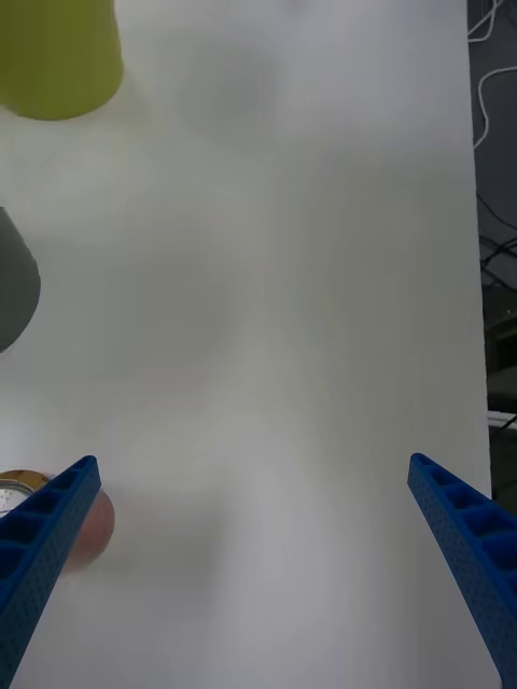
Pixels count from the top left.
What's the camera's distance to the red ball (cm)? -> As far as I can tell, the red ball is 29.0 cm from the camera.
